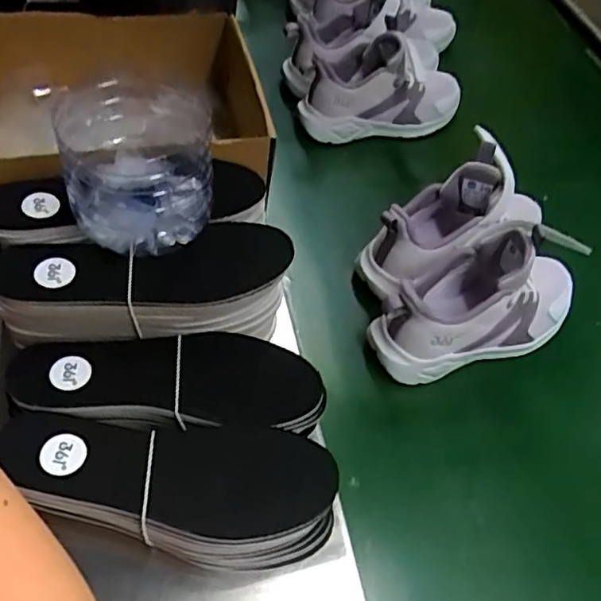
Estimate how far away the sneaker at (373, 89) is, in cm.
71.7
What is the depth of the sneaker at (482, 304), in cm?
52.1
